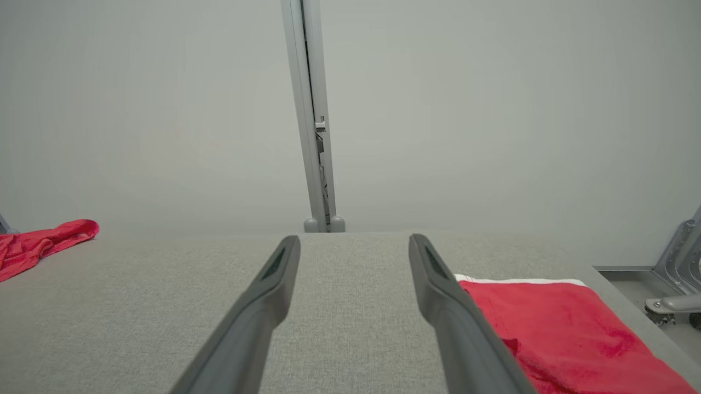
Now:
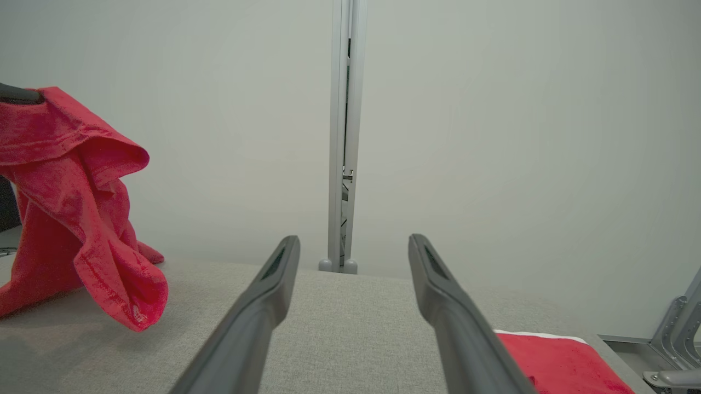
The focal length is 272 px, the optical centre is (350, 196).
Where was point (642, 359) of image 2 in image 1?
[644, 286]
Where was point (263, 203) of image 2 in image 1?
[236, 167]
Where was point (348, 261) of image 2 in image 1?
[334, 218]
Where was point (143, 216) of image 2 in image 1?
[116, 197]
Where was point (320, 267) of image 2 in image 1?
[305, 227]
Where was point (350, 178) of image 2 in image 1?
[323, 130]
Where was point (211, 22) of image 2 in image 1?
out of view
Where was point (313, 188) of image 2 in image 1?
[286, 145]
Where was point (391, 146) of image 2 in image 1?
[365, 87]
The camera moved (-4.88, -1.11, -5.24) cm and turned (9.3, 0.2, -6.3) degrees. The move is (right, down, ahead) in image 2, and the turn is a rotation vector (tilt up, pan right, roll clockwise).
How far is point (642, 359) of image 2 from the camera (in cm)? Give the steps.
Match in image 1: (644, 286)
Lens distortion: too large to triangulate
Depth ≈ 76.0 cm
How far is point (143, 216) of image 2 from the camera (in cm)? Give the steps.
Match in image 1: (116, 197)
Lens distortion: too large to triangulate
Depth ≈ 75.7 cm
